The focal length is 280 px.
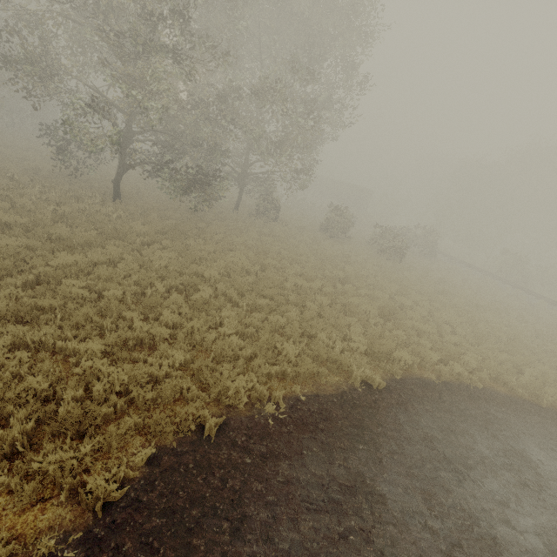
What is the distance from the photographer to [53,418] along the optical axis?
4.80 m

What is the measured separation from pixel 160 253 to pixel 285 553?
10011mm

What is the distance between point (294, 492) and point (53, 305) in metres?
6.91

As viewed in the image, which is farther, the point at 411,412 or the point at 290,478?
the point at 411,412

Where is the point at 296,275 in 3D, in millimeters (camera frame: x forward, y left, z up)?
(14328, -918, 157)

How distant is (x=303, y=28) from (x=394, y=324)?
1806cm

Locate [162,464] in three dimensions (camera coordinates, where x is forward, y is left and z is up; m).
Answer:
(4.65, 1.94, -3.10)

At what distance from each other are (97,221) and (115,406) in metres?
10.6

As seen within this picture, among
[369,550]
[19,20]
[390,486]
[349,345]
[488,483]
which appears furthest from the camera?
[19,20]

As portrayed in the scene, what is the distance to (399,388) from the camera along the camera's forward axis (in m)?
8.33

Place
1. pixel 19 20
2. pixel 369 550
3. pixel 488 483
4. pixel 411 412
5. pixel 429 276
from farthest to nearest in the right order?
pixel 429 276 > pixel 19 20 > pixel 411 412 > pixel 488 483 > pixel 369 550

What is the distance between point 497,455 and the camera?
7.00 metres

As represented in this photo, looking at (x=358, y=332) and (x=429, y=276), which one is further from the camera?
(x=429, y=276)

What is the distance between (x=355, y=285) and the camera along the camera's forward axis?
48.8 feet

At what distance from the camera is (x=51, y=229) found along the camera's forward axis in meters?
10.8

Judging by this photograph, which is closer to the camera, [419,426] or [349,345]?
[419,426]

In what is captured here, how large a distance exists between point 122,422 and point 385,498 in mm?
4924

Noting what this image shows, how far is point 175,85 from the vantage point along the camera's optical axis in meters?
16.8

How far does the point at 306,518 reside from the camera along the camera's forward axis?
4535 millimetres

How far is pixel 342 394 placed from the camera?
741 cm

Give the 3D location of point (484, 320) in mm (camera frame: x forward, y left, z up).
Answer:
(15297, -11305, -2318)

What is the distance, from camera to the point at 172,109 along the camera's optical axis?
1492cm
